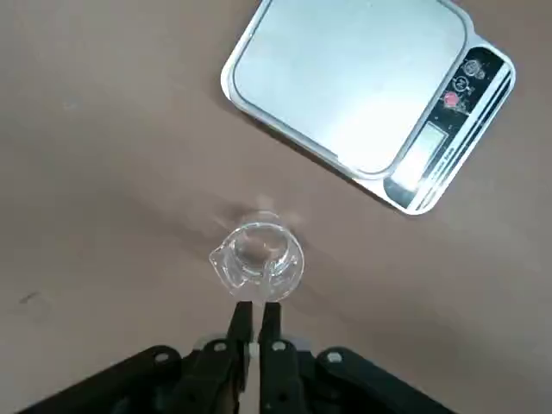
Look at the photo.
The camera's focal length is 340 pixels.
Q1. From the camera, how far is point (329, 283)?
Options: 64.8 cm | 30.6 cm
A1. 30.6 cm

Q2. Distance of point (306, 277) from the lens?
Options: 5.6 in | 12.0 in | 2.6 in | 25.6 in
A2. 12.0 in

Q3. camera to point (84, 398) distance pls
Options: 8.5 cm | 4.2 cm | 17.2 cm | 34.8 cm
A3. 8.5 cm

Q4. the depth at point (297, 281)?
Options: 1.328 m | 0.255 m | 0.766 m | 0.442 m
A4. 0.255 m

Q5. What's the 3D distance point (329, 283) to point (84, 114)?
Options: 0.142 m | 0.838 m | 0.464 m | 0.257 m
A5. 0.257 m

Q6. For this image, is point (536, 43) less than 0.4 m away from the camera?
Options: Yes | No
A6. Yes

